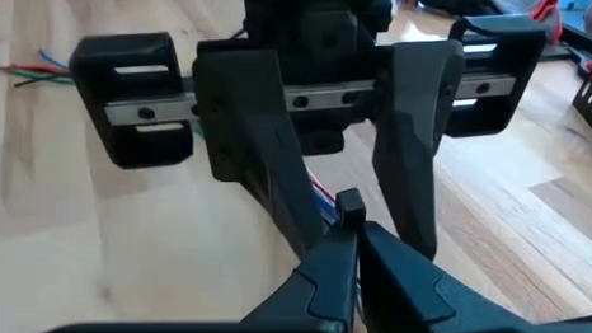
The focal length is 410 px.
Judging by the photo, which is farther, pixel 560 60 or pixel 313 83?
pixel 560 60

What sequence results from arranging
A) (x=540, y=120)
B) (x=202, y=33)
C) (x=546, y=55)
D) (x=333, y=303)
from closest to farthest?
(x=333, y=303)
(x=540, y=120)
(x=202, y=33)
(x=546, y=55)

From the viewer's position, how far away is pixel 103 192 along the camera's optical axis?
0.776 ft

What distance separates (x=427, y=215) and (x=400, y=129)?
0.106 feet

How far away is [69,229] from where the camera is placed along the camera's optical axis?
0.700ft

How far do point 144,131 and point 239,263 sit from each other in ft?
0.25

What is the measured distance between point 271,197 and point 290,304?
0.250 ft

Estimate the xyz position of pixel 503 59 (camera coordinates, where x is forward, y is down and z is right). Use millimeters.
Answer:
(172, -46, 90)

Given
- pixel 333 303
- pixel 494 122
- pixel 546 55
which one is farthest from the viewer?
pixel 546 55

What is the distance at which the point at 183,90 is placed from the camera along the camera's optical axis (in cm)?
16.6

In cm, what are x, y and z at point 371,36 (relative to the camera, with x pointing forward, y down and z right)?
(17.0, -5.4, 3.2)

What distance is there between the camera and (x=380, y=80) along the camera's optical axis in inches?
6.33

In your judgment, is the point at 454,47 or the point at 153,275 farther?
the point at 153,275

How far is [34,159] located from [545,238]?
310mm

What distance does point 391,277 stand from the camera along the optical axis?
0.07 meters

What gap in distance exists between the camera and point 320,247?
0.09m

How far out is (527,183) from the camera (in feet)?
0.94

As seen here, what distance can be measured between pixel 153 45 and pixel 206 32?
0.980 feet

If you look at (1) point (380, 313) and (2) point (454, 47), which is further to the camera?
(2) point (454, 47)

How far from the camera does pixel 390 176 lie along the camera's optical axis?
0.458 ft

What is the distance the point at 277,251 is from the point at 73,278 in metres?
0.10

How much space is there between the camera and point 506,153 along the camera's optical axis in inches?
12.27

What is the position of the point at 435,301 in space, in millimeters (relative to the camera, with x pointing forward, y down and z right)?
(63, 21, 22)
